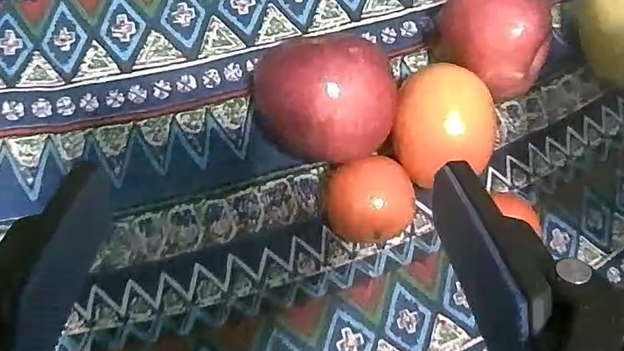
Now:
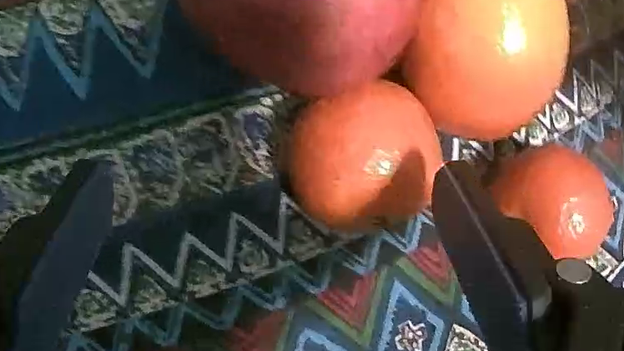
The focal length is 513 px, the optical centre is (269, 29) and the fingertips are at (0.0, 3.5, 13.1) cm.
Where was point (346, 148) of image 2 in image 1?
[355, 194]
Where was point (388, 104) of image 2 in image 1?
[379, 169]
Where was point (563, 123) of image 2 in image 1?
[521, 182]
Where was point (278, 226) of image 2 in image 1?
[321, 245]
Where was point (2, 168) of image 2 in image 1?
[155, 210]
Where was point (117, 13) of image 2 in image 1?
[223, 120]
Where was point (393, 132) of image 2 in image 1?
[383, 185]
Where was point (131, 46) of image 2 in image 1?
[232, 139]
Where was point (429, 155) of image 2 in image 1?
[406, 199]
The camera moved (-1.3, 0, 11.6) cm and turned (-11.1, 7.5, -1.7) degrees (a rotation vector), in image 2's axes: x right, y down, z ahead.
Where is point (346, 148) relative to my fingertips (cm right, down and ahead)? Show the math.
Match in image 1: (355, 194)
Lens distortion: small
Without the rotation = (355, 194) rotated by (11.1, -7.5, 1.7) degrees = (282, 89)
Shift in x = 282 − 346 = -64 px
Pixels from centre = 282 − 269 = 13 px
Depth = (focal length × move right − pixels from centre × move ahead) ÷ shift = (513 × (-1.3) − 13 × 11.6) ÷ (-64) = (-666.9 − 150.8) ÷ (-64) = -817.7 ÷ (-64) = 12.8 cm
Right of the camera = (x − centre x) × depth ÷ focal length = (346 − 269) × 12.8 ÷ 513 = 1.9 cm
Down from the camera = (y − centre y) × depth ÷ focal length = (148 − 29) × 12.8 ÷ 513 = 3.0 cm
From the fingertips = (right, down, depth) − fingertips = (1.9, 3.0, 12.8) − (0.0, 3.5, 13.1) = (1.9, -0.5, -0.3) cm
Would the fingertips close on that exact spot? yes
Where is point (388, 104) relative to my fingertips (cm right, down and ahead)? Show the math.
Match in image 1: (379, 169)
Lens distortion: small
Without the rotation = (379, 169) rotated by (11.1, -7.5, 1.7) degrees = (305, 67)
Shift in x = 305 − 388 = -83 px
Pixels from centre = 305 − 269 = 36 px
Depth = (focal length × move right − pixels from centre × move ahead) ÷ shift = (513 × (-1.3) − 36 × 11.6) ÷ (-83) = (-666.9 − 417.6) ÷ (-83) = -1084.5 ÷ (-83) = 13.1 cm
Right of the camera = (x − centre x) × depth ÷ focal length = (388 − 269) × 13.1 ÷ 513 = 3.0 cm
Down from the camera = (y − centre y) × depth ÷ focal length = (104 − 29) × 13.1 ÷ 513 = 1.9 cm
From the fingertips = (right, down, depth) − fingertips = (3.0, 1.9, 13.1) − (0.0, 3.5, 13.1) = (3.0, -1.6, 0.0) cm
Would the fingertips close on that exact spot? maybe
